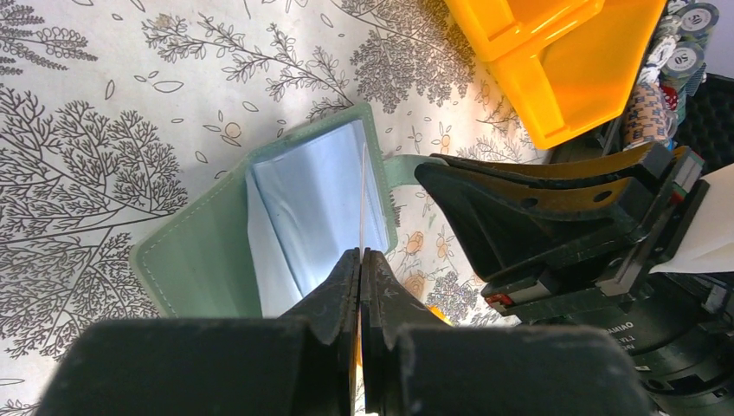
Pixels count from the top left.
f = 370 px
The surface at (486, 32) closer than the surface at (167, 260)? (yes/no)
no
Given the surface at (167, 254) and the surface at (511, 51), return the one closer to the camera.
the surface at (167, 254)
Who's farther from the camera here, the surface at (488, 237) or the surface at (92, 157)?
the surface at (488, 237)
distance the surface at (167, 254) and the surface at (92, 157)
approximately 0.048 meters
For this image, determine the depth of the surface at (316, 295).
approximately 0.093 meters
